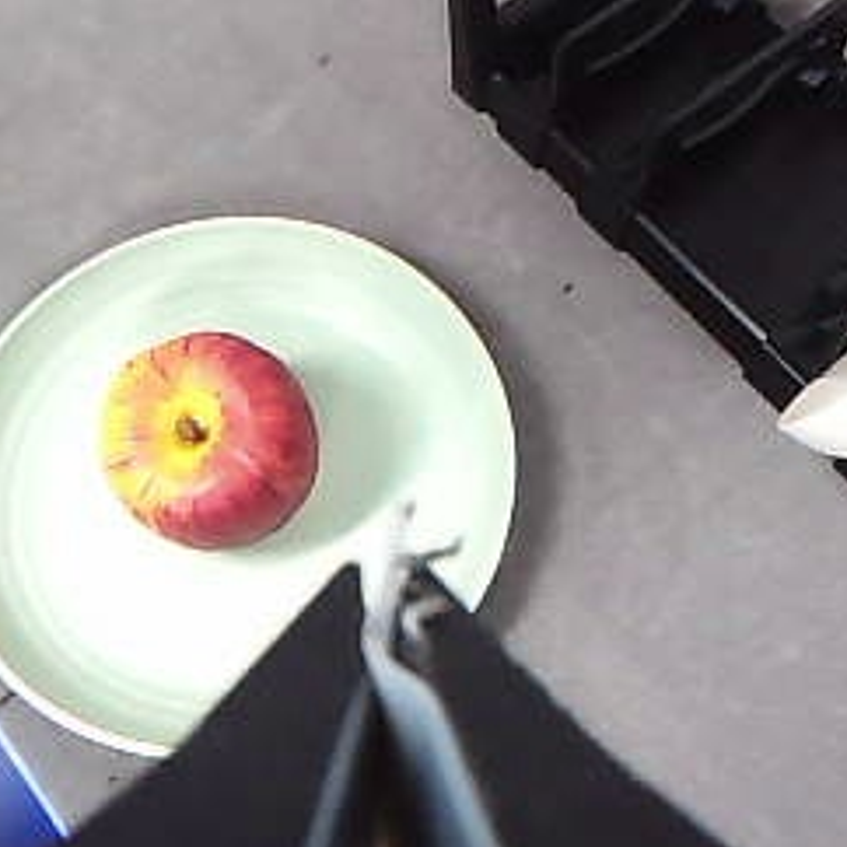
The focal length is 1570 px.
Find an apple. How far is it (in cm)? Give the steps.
Position in the image: (208, 425)
Endpoints: (103, 441), (316, 441)
Span in the image = 316 - 103 = 213 px
Physical span ~ 6.9 cm
Distance = focal length * physical span / span in the image = 1570 * 6.9 / 213 = 50.9 cm
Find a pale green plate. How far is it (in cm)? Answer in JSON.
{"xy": [124, 628], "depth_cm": 53.5}
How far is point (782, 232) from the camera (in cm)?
59.2
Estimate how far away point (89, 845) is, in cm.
8.4
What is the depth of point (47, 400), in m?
0.57
